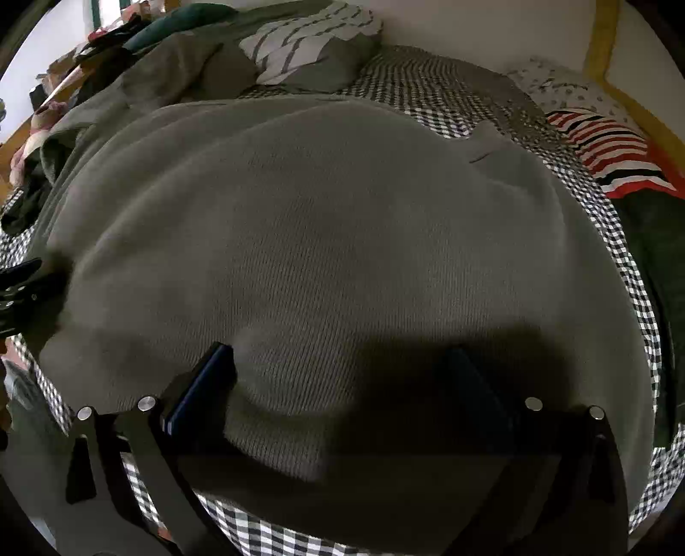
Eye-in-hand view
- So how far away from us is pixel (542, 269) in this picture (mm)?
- 114 mm.
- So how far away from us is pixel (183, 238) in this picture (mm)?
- 128 mm.
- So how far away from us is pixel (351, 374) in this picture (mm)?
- 95 mm.
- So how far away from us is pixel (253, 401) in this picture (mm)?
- 92 mm.
